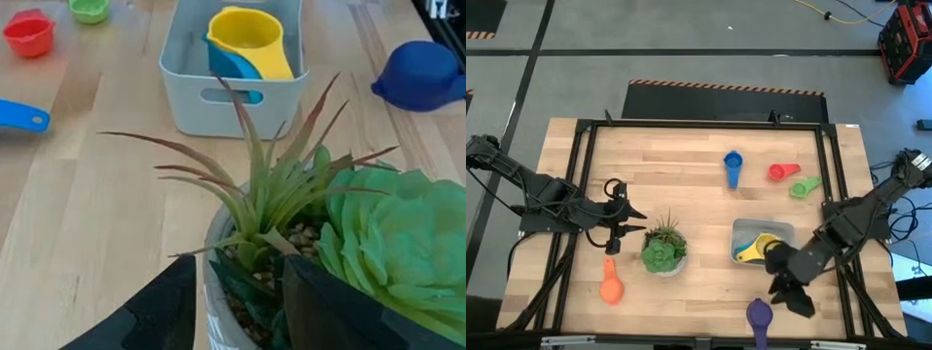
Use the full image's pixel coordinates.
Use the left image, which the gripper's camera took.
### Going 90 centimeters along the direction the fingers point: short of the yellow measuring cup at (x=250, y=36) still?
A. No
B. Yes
A

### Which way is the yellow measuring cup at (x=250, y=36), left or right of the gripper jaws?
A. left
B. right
B

